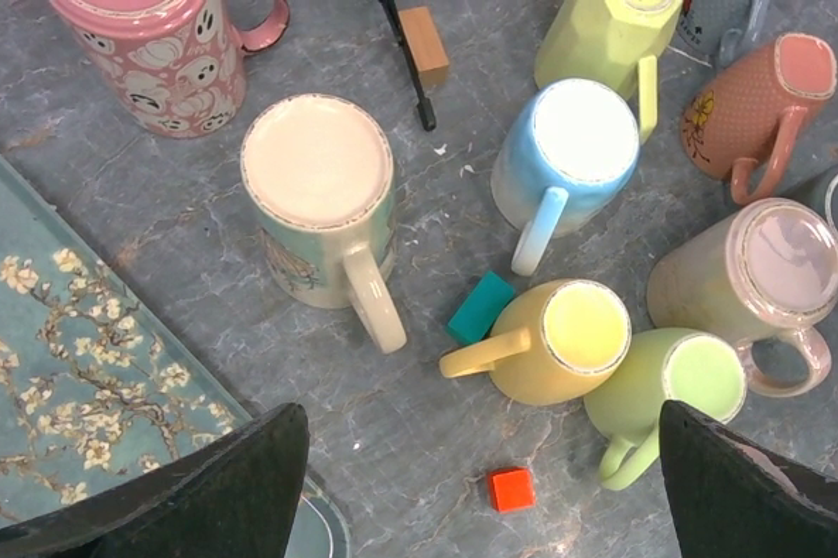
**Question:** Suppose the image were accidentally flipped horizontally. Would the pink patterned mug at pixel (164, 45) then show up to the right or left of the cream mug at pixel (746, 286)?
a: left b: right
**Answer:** b

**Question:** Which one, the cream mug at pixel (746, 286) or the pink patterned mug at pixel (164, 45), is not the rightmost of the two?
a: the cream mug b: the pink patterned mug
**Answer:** b

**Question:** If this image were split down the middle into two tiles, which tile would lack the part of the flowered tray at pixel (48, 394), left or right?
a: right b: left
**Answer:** a

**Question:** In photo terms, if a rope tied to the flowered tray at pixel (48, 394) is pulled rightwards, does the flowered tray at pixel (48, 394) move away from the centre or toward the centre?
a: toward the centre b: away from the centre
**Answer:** a

